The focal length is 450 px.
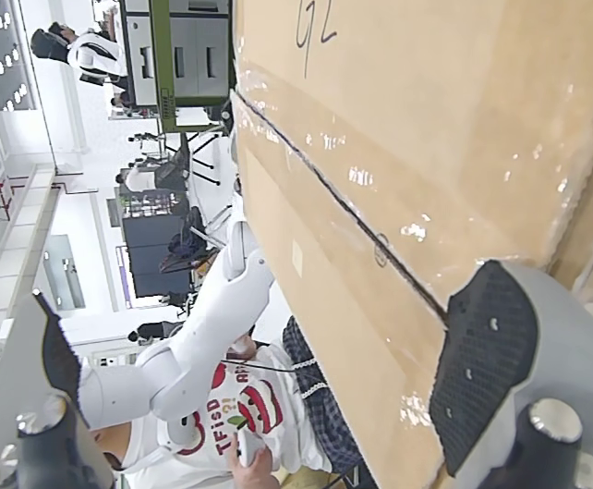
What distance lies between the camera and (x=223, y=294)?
1.963 feet

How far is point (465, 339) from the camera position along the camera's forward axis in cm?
9.4

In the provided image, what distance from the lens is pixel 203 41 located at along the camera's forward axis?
70.13 inches

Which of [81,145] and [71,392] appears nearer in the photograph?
[71,392]

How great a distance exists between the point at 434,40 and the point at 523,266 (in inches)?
2.66

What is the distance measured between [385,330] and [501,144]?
0.09 metres

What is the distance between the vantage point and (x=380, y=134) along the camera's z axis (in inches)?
6.18

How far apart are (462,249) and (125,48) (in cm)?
194.1

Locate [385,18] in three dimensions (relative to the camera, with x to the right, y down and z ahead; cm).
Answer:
(2.7, -7.1, 14.3)

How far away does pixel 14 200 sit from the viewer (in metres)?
6.00

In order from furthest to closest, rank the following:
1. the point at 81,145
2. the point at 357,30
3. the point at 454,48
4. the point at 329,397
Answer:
the point at 81,145 → the point at 329,397 → the point at 357,30 → the point at 454,48

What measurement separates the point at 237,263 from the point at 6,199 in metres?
6.79

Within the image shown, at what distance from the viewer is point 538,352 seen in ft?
0.25

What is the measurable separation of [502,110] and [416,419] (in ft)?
0.36

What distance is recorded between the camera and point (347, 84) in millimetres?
174

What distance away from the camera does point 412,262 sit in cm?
14.9

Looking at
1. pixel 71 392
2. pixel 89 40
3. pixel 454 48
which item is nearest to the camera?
pixel 71 392

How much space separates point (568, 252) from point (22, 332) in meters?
0.12

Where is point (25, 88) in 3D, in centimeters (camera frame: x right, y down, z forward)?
(-368.4, -209.4, 591.7)

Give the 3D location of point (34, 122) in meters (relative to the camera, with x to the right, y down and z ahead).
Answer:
(-3.578, -1.638, 5.945)

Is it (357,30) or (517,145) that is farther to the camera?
(357,30)

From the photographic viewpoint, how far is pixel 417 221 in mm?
143

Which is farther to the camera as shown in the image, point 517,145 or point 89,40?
point 89,40
